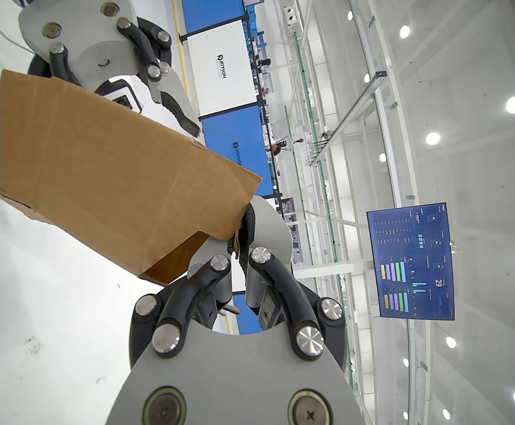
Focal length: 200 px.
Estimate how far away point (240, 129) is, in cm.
301.3
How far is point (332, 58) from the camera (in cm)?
464.3
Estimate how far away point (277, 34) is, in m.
4.339
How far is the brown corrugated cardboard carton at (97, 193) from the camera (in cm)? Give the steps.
True size ≈ 8.1 cm
Edges: (76, 238), (137, 114)
Size in the image = √((137 - 76)² + (238 - 114)²) = 138 px
Distance = focal length · true size / size in the image = 200 · 8.1 / 138 = 11.7 cm
